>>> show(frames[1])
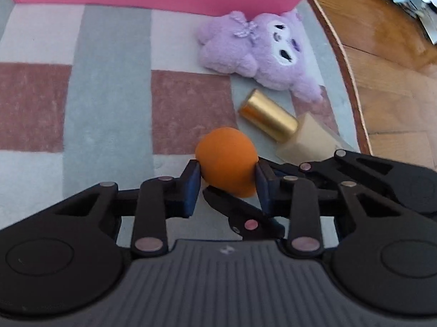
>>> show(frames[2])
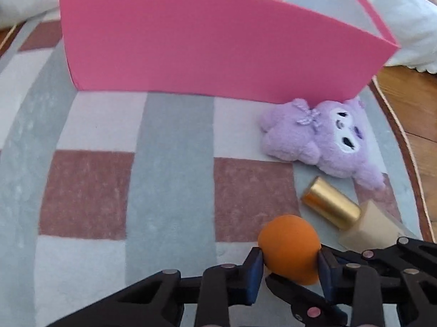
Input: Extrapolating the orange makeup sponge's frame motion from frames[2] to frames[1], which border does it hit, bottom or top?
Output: Top
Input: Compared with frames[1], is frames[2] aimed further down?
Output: No
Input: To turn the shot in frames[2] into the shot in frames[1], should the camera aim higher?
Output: No
